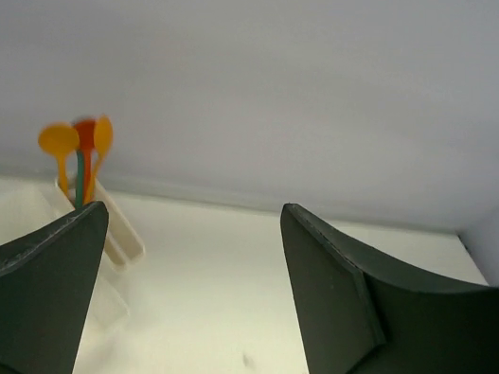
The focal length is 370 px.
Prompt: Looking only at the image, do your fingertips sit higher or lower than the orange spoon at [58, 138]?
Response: Lower.

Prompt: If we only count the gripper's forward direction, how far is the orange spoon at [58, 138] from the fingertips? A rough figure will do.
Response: 0.18 m.

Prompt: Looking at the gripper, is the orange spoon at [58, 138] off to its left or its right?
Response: Left.

